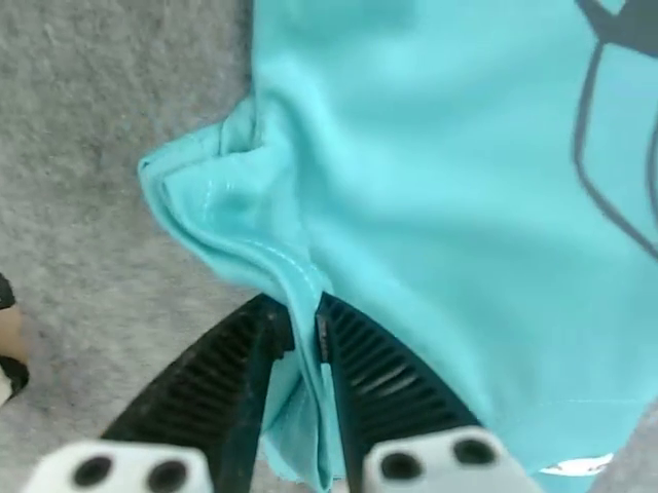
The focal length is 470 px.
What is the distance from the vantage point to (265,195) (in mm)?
140

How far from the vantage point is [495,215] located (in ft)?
0.471

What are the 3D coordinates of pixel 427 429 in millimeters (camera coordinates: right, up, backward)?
(18, -33, -83)

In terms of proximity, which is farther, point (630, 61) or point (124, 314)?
point (124, 314)

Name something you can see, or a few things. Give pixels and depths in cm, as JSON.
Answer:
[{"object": "teal shirt", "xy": [442, 154], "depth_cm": 13.8}]

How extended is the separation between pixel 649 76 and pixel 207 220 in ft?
0.420

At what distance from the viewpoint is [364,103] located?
133 mm

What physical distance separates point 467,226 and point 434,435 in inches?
3.19

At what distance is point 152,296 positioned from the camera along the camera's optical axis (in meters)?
0.177

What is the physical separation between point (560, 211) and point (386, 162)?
55mm

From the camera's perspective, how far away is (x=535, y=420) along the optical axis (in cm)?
16.9

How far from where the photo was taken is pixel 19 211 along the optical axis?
163 mm

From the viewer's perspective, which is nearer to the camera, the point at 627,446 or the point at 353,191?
the point at 353,191

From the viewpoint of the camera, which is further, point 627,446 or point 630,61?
point 627,446

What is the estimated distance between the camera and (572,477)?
0.172 m

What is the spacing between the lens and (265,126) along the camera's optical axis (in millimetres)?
134

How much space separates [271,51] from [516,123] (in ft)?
0.235

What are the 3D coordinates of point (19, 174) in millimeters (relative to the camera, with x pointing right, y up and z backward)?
(-101, 22, -156)
